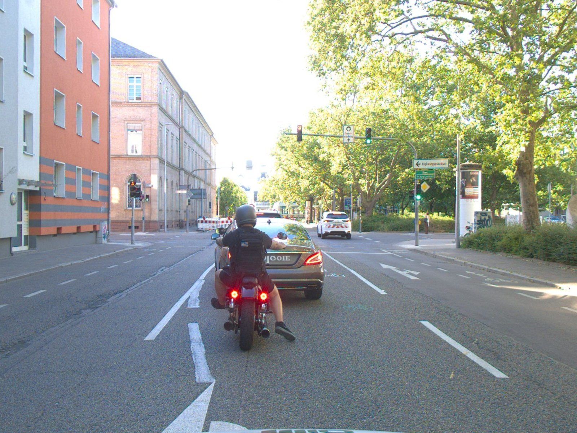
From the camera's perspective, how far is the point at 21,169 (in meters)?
20.0

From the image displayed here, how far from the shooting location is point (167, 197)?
53377 millimetres

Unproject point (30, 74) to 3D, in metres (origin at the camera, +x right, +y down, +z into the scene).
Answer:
(-9.27, -4.85, 20.69)

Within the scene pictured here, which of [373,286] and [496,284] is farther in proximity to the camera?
[496,284]

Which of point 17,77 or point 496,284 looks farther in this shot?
point 17,77

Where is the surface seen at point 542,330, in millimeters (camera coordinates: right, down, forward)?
(3521, 1507, 8158)

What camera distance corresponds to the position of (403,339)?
24.3ft

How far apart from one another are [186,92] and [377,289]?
51.0 metres

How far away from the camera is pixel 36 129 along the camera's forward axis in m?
21.3

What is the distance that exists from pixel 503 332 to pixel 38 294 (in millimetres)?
8634

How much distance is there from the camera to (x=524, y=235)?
20.9 m

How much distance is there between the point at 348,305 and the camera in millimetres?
9929

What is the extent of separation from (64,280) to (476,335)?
9.92 meters

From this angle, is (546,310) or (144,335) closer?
(144,335)

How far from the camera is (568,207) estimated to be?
18460 millimetres

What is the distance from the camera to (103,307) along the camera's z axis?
9.71 metres

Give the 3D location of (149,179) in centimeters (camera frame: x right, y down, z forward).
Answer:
(-1150, -291, 4793)

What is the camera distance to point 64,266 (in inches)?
692

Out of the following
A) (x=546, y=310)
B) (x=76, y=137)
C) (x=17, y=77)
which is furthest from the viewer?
(x=76, y=137)

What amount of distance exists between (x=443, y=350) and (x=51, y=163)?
19658mm

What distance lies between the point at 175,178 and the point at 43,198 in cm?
3543

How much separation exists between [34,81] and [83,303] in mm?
13604

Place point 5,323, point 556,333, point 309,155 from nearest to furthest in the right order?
point 556,333 < point 5,323 < point 309,155
